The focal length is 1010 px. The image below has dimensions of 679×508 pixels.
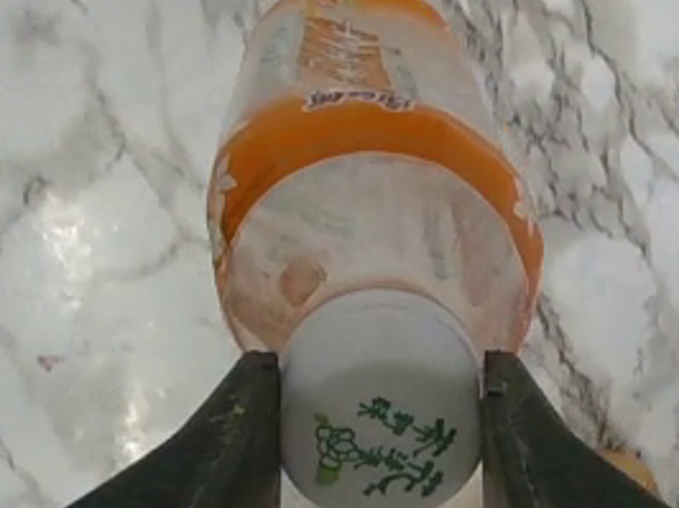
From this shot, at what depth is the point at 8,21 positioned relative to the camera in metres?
0.38

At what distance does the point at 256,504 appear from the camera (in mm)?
91

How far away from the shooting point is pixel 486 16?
38.1 cm

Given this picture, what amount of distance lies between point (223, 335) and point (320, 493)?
0.32 meters

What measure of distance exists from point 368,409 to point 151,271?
0.971ft

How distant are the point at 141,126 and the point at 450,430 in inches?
10.97

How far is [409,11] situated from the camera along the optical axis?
0.783ft

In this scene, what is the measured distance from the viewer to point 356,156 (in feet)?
0.58

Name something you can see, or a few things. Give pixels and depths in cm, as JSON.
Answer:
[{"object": "orange bottle", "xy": [368, 172], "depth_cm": 17.4}, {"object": "white cap", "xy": [379, 437], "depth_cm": 10.7}]

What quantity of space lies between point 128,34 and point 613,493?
0.32m

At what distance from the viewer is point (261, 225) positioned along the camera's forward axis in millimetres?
173

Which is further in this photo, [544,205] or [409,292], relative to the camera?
[544,205]

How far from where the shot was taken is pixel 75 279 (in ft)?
1.32

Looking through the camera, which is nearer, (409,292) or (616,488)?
(616,488)

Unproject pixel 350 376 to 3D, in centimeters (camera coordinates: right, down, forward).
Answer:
(0.2, 1.6, 13.1)

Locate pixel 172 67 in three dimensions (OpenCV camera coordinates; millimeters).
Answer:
(-62, -70, 384)

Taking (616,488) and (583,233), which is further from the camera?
(583,233)

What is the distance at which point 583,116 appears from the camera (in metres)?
0.39
